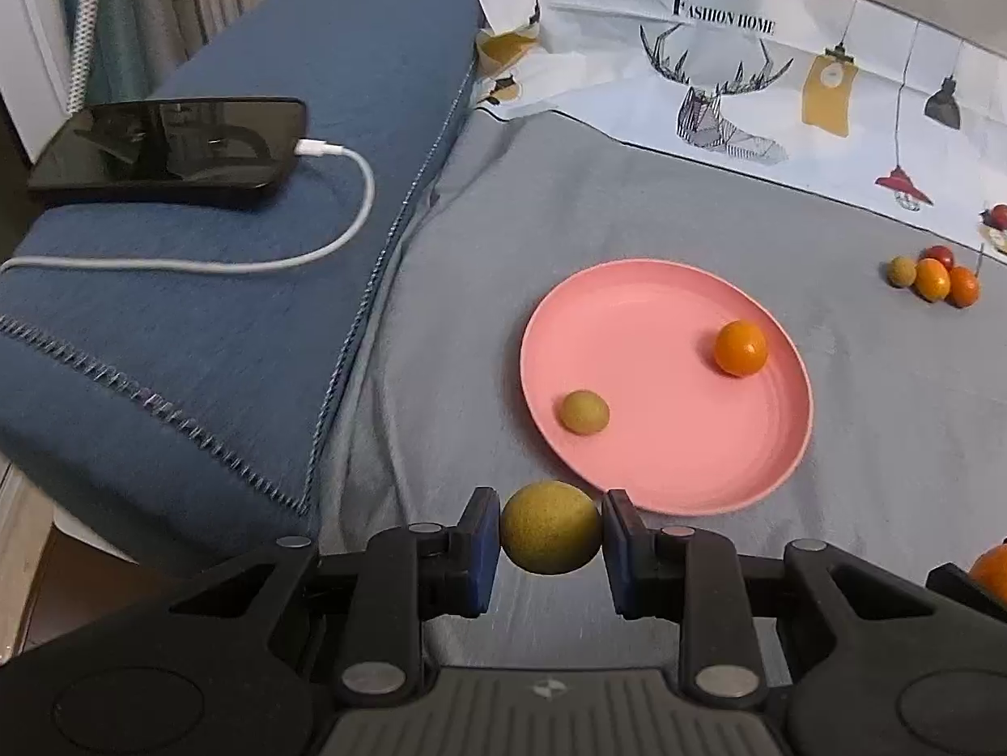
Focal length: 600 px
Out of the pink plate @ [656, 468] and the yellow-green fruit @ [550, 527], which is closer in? The yellow-green fruit
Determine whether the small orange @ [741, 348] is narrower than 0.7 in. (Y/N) N
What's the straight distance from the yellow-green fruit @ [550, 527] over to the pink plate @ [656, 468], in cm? 25.1 cm
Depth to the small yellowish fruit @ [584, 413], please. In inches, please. 14.4 in
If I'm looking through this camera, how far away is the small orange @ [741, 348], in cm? 39.8 cm
